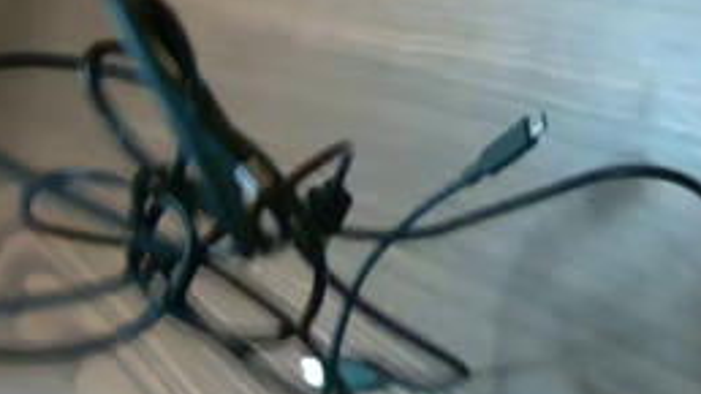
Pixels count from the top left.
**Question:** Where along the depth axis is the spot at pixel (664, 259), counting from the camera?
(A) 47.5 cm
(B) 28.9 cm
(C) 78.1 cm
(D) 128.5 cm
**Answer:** B

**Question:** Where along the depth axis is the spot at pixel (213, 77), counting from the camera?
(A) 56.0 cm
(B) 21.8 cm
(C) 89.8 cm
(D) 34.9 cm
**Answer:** A

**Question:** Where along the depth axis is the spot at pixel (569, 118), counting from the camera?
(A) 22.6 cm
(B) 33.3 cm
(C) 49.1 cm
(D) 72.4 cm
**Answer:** B

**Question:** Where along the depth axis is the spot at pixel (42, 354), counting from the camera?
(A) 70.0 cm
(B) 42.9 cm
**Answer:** A

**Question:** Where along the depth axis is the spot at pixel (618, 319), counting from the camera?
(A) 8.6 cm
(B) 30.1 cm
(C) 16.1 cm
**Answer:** B

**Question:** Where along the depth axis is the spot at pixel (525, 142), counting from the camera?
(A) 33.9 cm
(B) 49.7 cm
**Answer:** A

